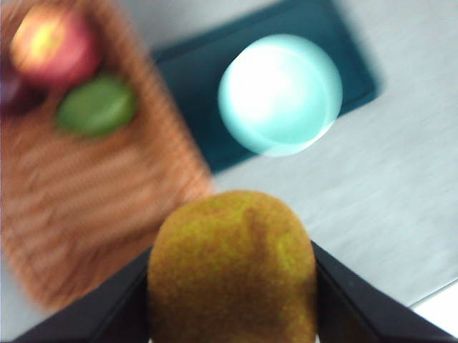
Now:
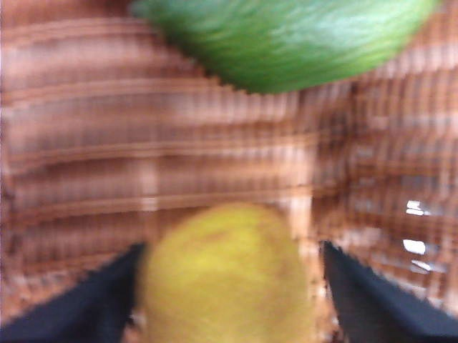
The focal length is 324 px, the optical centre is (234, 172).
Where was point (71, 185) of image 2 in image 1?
[57, 190]
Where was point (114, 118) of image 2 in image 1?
[64, 162]
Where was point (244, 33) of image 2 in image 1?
[81, 123]
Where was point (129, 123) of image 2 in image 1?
[69, 162]
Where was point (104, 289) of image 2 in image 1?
on the gripper
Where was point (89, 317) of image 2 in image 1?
on the gripper
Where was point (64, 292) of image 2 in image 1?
on the gripper
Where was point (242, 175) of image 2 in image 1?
[115, 165]
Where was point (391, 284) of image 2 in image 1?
on the gripper
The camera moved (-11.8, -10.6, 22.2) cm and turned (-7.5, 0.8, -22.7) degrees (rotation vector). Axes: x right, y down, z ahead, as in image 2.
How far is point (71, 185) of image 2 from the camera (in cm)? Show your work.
Match in image 1: (57, 190)
Lens distortion: small
Corrected for the turn = (57, 190) rotated by (7.5, -0.8, 22.7) degrees = (64, 76)
Parallax in y = 76 − 185 = -109 px
Pixels from centre = 76 − 172 = -96 px
Depth = (focal length × move down − pixels from centre × move ahead) ÷ parallax = (324 × (-10.6) − (-96) × 22.2) ÷ (-109) = (-3434.4 − (-2131.2)) ÷ (-109) = -1303.2 ÷ (-109) = 12.0 cm
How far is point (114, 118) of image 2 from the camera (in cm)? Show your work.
Match in image 1: (64, 162)
Lens distortion: small
Corrected for the turn = (64, 162) rotated by (7.5, -0.8, 22.7) degrees = (80, 52)
Parallax in y = 52 − 118 = -66 px
Pixels from centre = 52 − 172 = -120 px
Depth = (focal length × move down − pixels from centre × move ahead) ÷ parallax = (324 × (-10.6) − (-120) × 22.2) ÷ (-66) = (-3434.4 − (-2664)) ÷ (-66) = -770.4 ÷ (-66) = 11.7 cm
